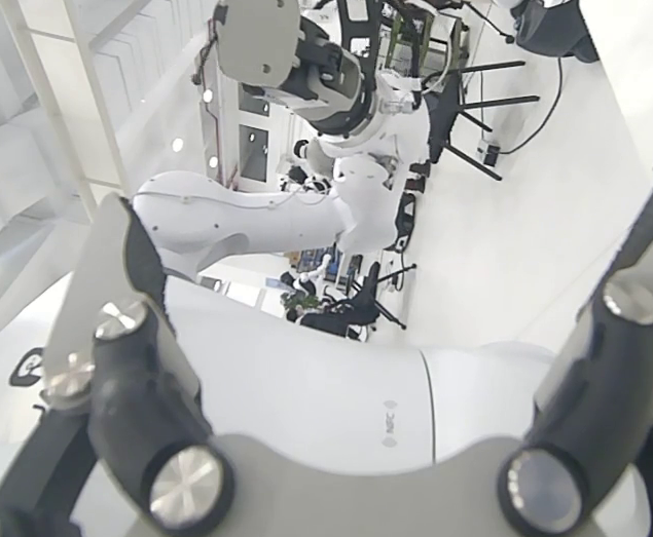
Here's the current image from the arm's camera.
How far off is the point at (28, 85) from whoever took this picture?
around 4.30 m

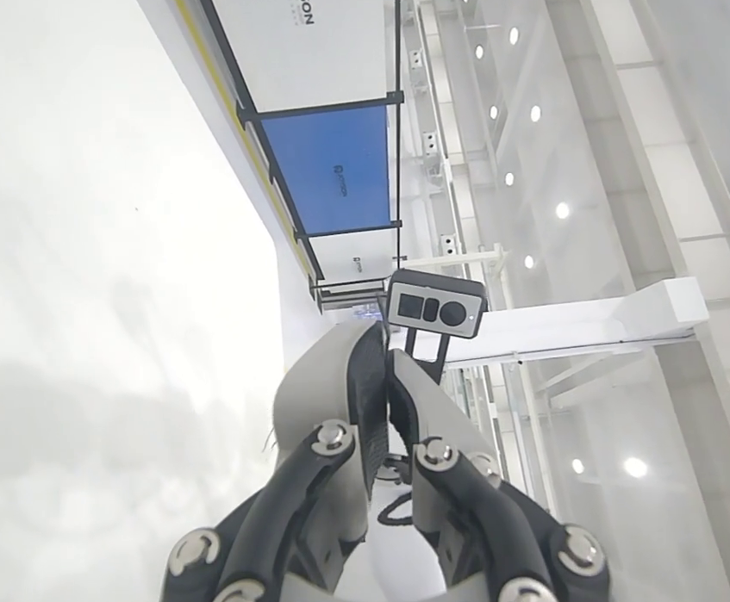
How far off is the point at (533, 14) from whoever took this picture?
around 4.64 m

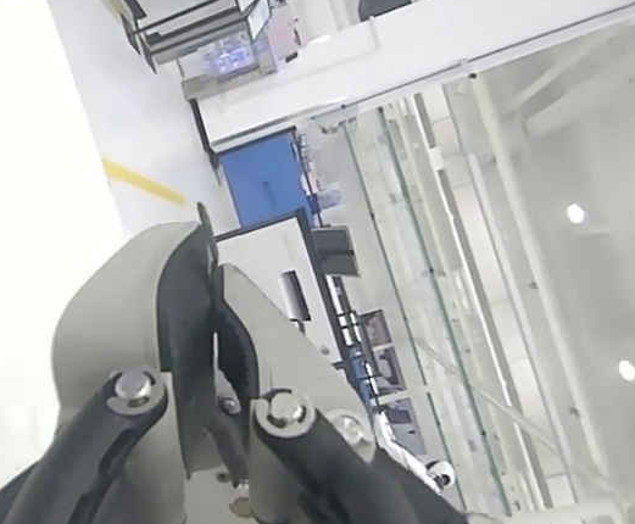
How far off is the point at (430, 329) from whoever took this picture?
around 5.43 m

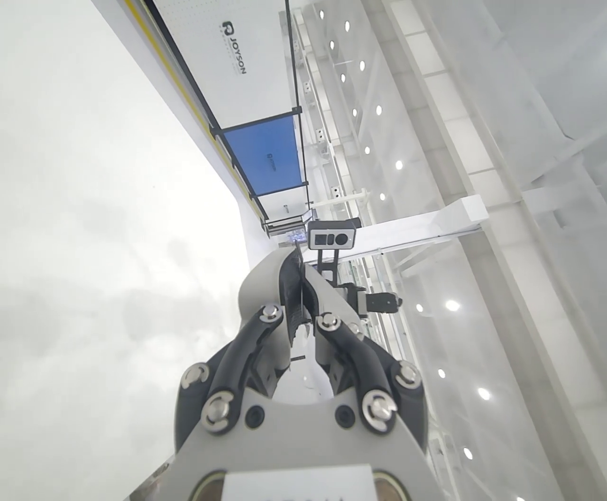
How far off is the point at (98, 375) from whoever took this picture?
around 0.19 m

